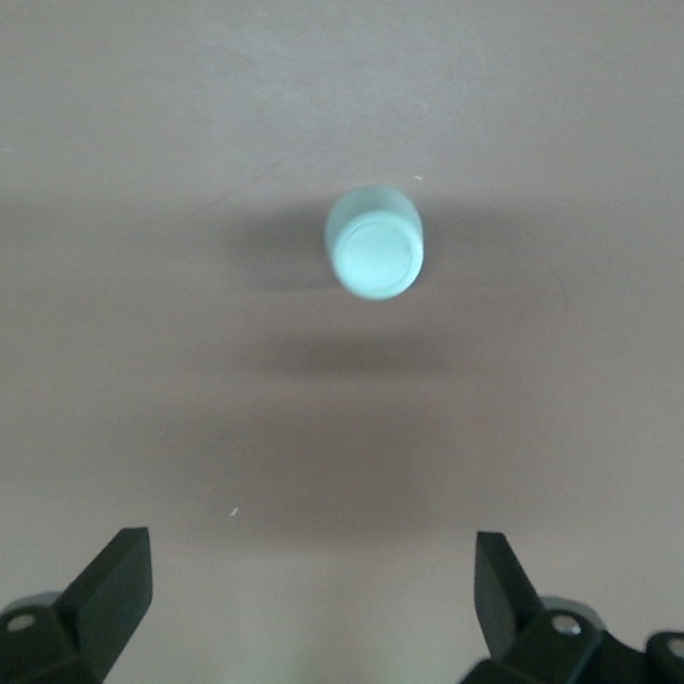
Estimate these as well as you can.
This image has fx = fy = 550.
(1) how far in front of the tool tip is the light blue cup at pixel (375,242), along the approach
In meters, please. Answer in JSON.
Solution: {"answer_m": 0.192}
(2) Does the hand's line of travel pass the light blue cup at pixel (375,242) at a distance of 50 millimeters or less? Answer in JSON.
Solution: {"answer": false}
